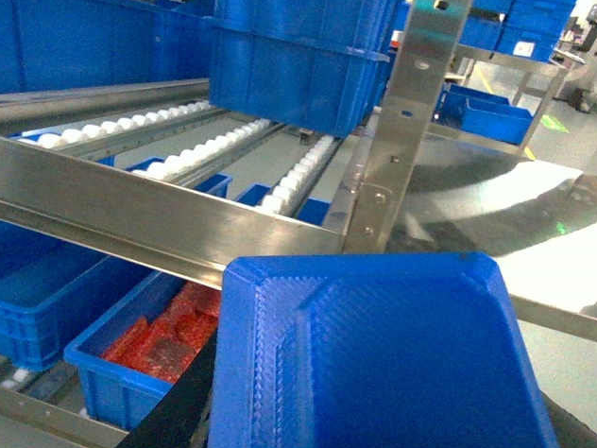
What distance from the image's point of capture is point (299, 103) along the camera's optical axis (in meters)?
0.777

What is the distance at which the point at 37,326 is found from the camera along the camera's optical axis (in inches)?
28.02

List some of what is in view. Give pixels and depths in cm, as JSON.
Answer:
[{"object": "rack", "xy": [403, 139], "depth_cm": 40.0}]

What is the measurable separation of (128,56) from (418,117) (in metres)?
0.637

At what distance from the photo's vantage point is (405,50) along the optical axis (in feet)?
1.183

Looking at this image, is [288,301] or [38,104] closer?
[288,301]

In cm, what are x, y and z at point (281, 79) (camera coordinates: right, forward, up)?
(-3.5, 76.9, 28.8)

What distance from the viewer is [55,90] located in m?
0.619

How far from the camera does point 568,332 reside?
1.690 feet

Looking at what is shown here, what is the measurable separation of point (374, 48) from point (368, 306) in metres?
0.810

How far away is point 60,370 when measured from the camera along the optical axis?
29.70 inches

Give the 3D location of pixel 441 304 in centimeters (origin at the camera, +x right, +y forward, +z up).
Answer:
(2.5, 6.5, -1.4)

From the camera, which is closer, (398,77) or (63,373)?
(398,77)

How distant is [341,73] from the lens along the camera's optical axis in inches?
28.64

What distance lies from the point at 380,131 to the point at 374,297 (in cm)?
36.0

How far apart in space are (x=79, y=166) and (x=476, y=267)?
0.391 m

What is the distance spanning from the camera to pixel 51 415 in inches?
27.56

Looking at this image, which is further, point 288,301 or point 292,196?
point 292,196
